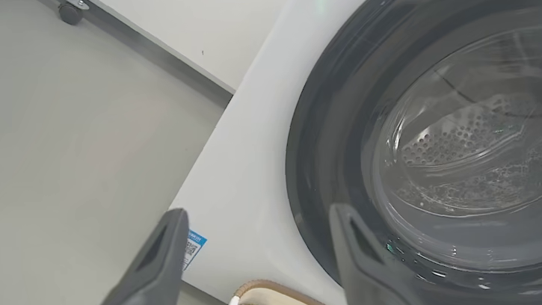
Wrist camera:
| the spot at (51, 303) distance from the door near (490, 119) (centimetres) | 62 |
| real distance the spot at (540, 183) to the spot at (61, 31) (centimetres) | 112 |
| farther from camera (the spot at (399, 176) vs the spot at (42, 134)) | spot at (42, 134) |
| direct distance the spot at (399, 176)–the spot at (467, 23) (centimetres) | 20 |
